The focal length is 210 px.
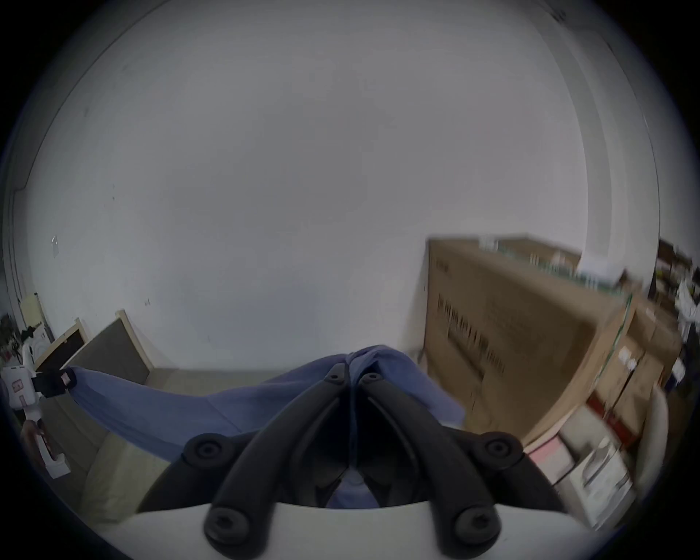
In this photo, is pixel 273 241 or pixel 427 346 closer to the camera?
pixel 273 241

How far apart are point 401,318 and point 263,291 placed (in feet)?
1.77

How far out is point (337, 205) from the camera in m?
0.63

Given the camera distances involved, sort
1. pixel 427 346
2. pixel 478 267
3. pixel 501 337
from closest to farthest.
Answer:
pixel 501 337 → pixel 478 267 → pixel 427 346

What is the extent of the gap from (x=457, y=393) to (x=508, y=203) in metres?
0.76

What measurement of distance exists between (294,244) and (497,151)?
2.872 ft

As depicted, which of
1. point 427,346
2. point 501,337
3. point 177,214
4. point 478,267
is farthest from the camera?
point 427,346

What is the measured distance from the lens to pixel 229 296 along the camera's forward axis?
2.284 feet

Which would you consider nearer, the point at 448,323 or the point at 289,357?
the point at 448,323

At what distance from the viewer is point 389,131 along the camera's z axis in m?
0.56

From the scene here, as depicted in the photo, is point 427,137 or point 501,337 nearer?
point 501,337

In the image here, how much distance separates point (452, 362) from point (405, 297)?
298mm

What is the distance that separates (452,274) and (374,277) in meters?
0.27

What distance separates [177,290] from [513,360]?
3.645 ft

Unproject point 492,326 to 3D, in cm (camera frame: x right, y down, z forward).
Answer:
(32.6, 10.7, 39.5)

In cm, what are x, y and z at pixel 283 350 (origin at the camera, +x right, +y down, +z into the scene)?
(-27.7, 29.2, 79.8)

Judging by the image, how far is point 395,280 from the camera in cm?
74.4

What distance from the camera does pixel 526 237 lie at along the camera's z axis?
2.312 feet

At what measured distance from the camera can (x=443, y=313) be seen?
2.129 feet

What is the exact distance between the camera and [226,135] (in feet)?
1.64

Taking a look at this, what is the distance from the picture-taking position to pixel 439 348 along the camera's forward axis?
0.69m

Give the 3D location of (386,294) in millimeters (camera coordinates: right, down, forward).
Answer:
(136, 51, 758)

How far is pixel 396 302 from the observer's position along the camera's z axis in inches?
30.54
